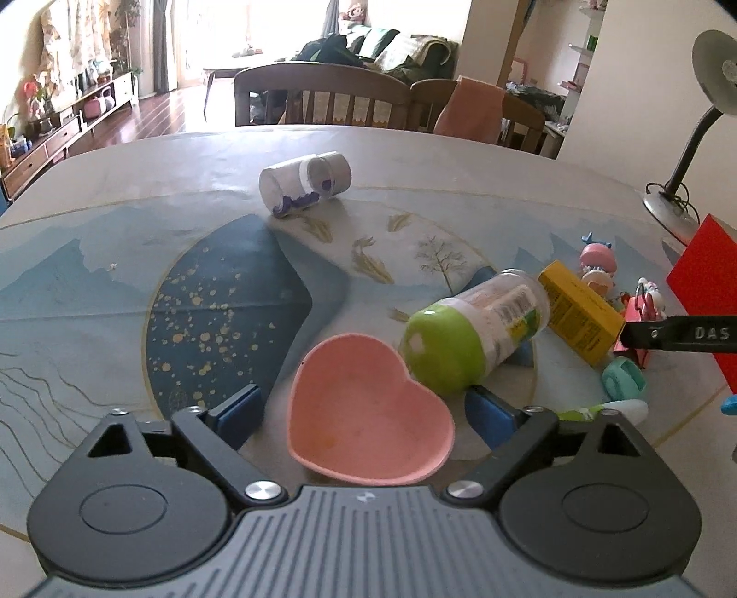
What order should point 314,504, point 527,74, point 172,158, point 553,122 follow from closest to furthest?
1. point 314,504
2. point 172,158
3. point 553,122
4. point 527,74

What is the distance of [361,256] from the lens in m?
0.235

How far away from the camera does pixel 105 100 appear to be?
2.178m

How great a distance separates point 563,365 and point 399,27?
309.9 centimetres

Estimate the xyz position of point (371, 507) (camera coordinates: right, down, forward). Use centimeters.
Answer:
(0.1, 3.7, 5.5)

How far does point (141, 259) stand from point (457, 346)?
21.2 cm

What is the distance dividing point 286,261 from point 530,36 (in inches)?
214.79

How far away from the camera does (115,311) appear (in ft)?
0.564

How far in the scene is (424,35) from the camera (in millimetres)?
1526

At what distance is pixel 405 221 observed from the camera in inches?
10.71

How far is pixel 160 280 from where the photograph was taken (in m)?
0.195

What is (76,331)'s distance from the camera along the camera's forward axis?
0.156 meters

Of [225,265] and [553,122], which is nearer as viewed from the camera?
[225,265]

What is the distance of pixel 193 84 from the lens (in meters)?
3.386

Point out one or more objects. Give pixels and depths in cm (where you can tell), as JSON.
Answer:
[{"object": "clear tube", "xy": [304, 184]}, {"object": "green-capped jar", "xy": [475, 331], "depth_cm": 14.3}, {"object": "pink heart-shaped bowl", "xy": [369, 414], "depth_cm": 13.8}, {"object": "lamp", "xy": [695, 140]}]

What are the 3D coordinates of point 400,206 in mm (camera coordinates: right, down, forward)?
(30, -86, 289)

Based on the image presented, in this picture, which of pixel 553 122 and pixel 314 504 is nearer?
pixel 314 504

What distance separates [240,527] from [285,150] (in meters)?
0.368
